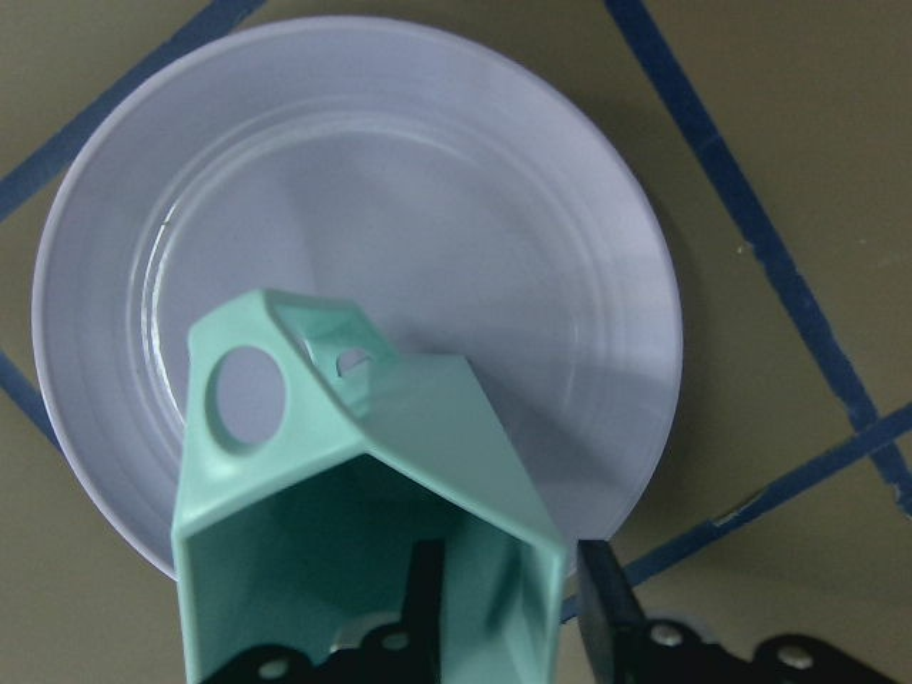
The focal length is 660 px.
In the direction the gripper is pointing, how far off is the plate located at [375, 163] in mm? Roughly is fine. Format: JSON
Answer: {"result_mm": 62}
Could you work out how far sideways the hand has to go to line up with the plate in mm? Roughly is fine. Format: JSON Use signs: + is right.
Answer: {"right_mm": -40}
